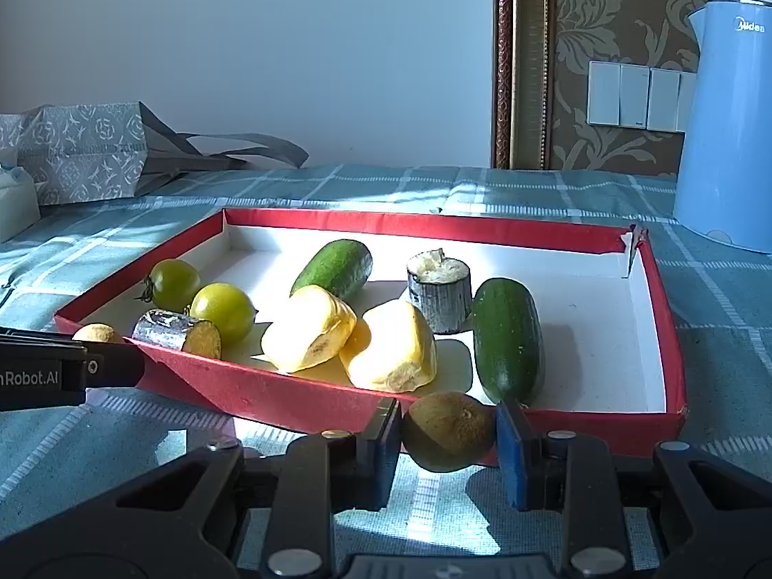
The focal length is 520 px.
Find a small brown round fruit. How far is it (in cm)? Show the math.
Position in the image: (446, 429)
Endpoints: (444, 392), (451, 471)
Apparent span = √((451 − 444)² + (471 − 392)²) = 79 px
Physical span ≈ 2.2 cm
Distance = focal length × physical span / apparent span = 520 × 2.2 / 79 = 14.5 cm
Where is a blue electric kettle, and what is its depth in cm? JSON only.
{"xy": [757, 179], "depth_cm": 38.9}
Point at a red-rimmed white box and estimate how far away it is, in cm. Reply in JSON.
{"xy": [592, 279], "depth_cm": 33.1}
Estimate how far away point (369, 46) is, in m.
0.701
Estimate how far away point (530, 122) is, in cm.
67.4
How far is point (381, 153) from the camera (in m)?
0.762
